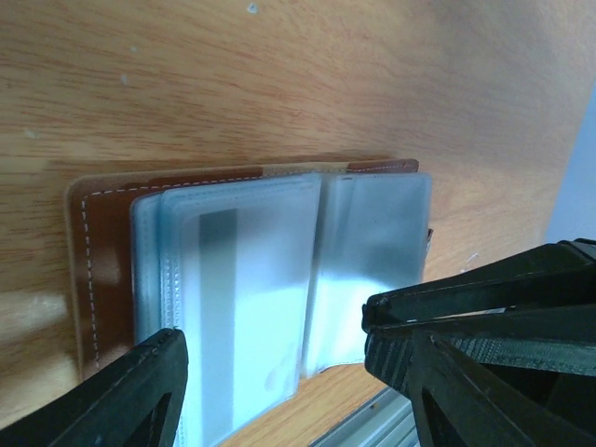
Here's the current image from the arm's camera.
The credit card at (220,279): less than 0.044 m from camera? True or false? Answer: false
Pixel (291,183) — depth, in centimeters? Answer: 12.3 cm
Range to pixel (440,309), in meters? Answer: 0.129 m
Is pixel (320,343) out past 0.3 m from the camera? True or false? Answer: false
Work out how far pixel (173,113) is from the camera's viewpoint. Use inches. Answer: 3.8 in
